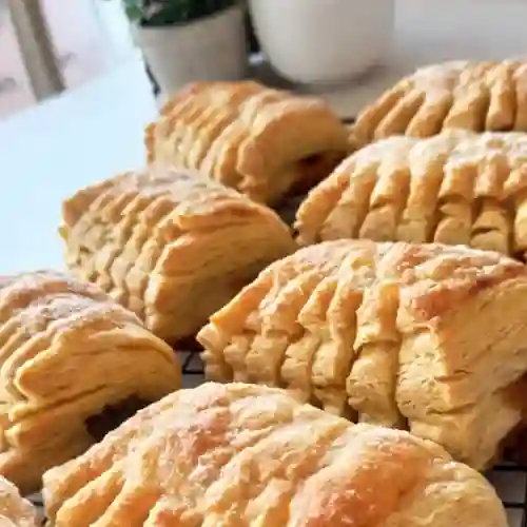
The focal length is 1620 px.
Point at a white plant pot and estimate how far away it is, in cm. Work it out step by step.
Position in the image: (195, 50)
Endpoints: (145, 58), (245, 42)
Span in the image = sqrt((245 - 145)^2 + (58 - 42)^2) = 101 px
Actual span: about 6.0 cm
Distance = focal length * actual span / span in the image = 1620 * 6.0 / 101 = 96.2 cm
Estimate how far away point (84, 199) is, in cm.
79.9
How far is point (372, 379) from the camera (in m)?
0.653
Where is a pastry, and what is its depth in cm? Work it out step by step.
Position in the image: (171, 244)
Endpoints: (61, 233), (289, 252)
Span in the image = sqrt((289 - 61)^2 + (252 - 233)^2) = 229 px
Actual span: about 10.7 cm
Distance = focal length * actual span / span in the image = 1620 * 10.7 / 229 = 75.7 cm
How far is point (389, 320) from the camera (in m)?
0.655
